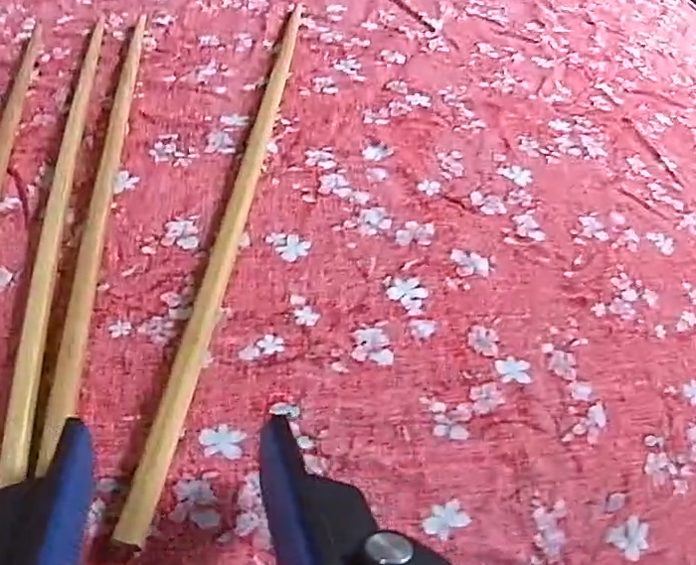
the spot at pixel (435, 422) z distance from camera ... 5.6 in
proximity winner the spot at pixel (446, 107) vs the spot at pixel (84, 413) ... The spot at pixel (84, 413)
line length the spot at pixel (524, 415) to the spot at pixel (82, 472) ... 4.2 in
